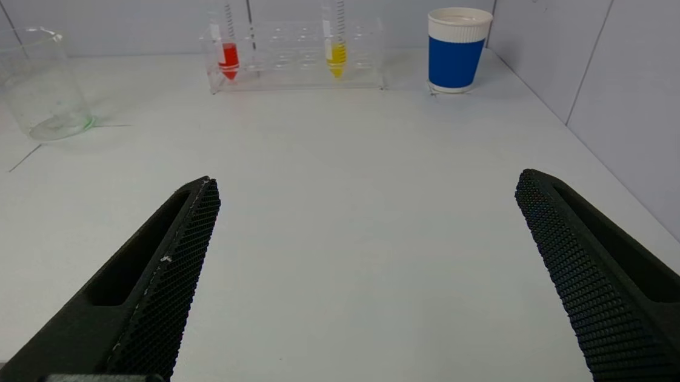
Q: Work out which of the surface at (299, 195) and the surface at (475, 310) is closer to the camera. Tell me briefly.
A: The surface at (475, 310) is closer.
Q: How far away from the viewer does the surface at (437, 183) sit? A rough figure will do. Tell me briefly.
A: It's 14 inches away.
Q: Please report the distance between the lens and the surface at (154, 237). A rough figure will do. Tell me briefly.
A: Approximately 4 inches.
Q: I wonder if the surface at (107, 174) is further away from the camera than the surface at (648, 349).
A: Yes.
Q: In this picture, how far from the camera is the surface at (405, 180)? A rough figure will do. Tell me briefly.
A: It's roughly 15 inches from the lens.
Q: Next, the distance between the surface at (154, 237) and the surface at (437, 183). A rough figure will do. Tell me briefly.
A: That's roughly 12 inches.
